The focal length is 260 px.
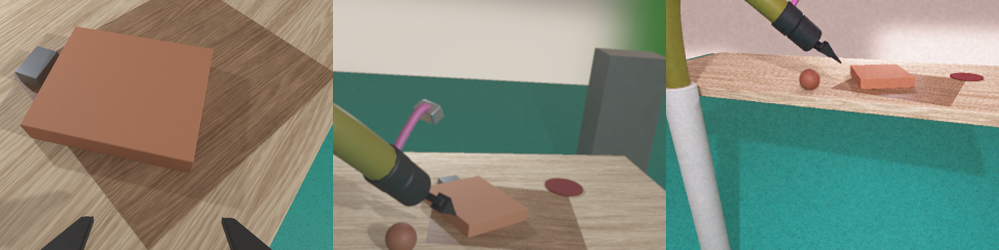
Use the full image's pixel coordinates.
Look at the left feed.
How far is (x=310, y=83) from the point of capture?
0.333m

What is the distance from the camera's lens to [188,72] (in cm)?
29.6

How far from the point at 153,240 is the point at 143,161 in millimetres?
76

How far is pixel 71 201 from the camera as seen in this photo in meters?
0.247

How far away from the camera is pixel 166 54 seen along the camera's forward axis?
0.310 metres

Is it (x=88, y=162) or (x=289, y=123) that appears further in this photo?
(x=289, y=123)

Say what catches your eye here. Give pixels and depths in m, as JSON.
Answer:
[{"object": "block", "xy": [37, 66], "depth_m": 0.308}, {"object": "box", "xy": [123, 98], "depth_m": 0.275}]

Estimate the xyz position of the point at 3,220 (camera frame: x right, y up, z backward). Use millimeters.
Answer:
(-155, -91, -235)

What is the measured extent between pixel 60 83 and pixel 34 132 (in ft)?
0.200

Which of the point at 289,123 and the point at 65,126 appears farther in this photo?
the point at 289,123

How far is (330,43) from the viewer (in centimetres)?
37.1

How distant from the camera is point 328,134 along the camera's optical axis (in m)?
1.287

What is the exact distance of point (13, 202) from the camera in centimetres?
24.4

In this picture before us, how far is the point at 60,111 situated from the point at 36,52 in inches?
4.28

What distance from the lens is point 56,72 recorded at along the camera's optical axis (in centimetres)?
29.1

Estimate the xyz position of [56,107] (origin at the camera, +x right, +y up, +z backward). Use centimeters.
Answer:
(-11.6, 1.9, -26.7)

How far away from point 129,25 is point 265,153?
0.256m
